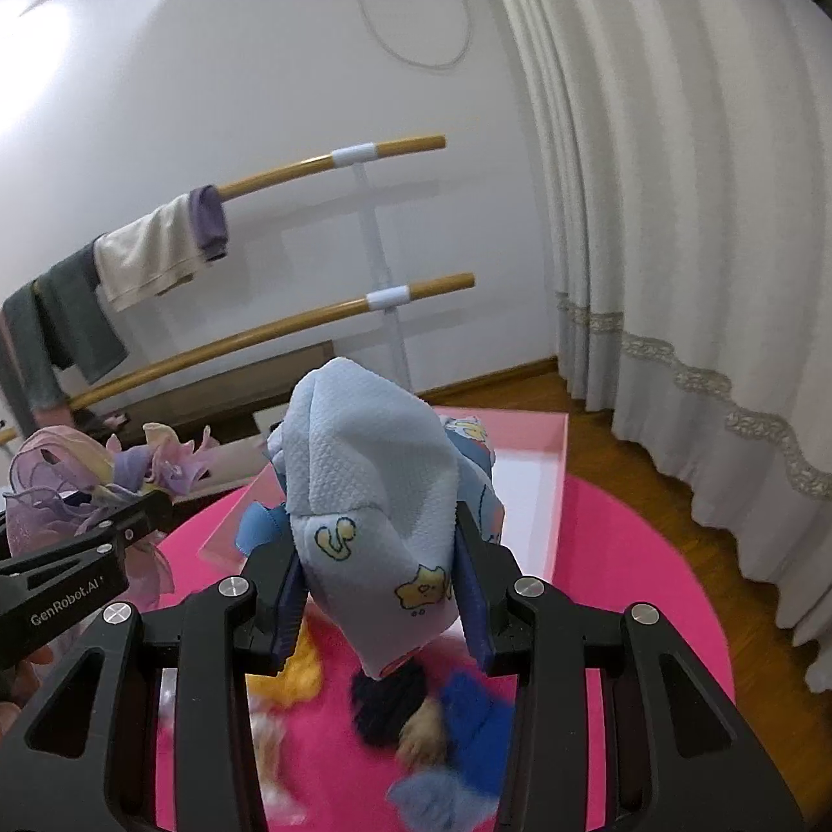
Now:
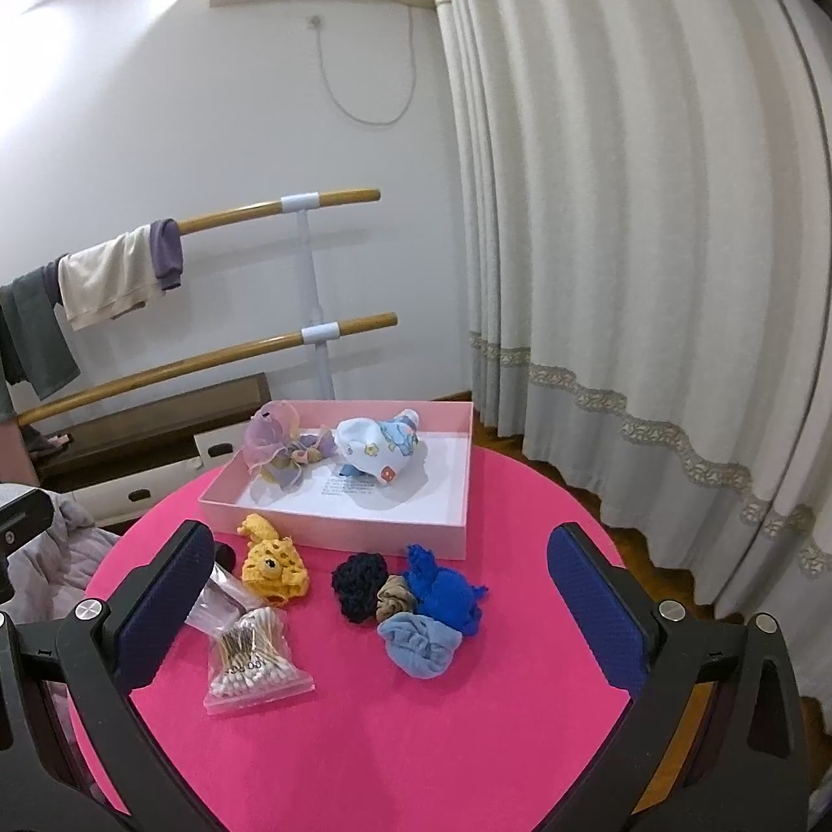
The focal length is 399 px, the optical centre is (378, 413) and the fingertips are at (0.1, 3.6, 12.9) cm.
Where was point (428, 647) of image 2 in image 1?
[448, 823]
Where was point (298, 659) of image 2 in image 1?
[295, 781]
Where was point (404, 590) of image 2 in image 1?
[437, 731]
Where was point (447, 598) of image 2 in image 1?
[493, 753]
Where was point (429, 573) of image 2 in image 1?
[475, 715]
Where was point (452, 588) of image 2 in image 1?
[502, 743]
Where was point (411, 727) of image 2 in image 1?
out of view
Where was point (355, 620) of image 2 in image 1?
[375, 743]
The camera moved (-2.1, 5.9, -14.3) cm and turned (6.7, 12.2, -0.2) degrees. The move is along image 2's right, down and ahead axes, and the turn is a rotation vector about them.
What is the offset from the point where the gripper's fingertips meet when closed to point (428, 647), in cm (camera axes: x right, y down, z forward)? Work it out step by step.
Same point in image 1: (448, 823)
Lens distortion: too large to triangulate
Depth by eye ≈ 24.5 cm
Right of the camera ≈ 3.5 cm
Down from the camera ≈ 16.5 cm
Offset = (right, down, depth) − fingertips = (3.5, 16.5, 24.5) − (0.1, 3.6, 12.9) = (3.4, 12.9, 11.6) cm
Would closing now pinch that exact spot? no
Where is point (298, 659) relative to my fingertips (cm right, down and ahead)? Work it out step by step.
Same point in image 1: (295, 781)
Lens distortion: too large to triangulate
Depth by eye ≈ 27.1 cm
Right of the camera ≈ -6.4 cm
Down from the camera ≈ 19.8 cm
Offset = (right, down, depth) − fingertips = (-6.4, 19.8, 27.1) − (0.1, 3.6, 12.9) = (-6.5, 16.2, 14.2) cm
Would closing now pinch that exact spot? no
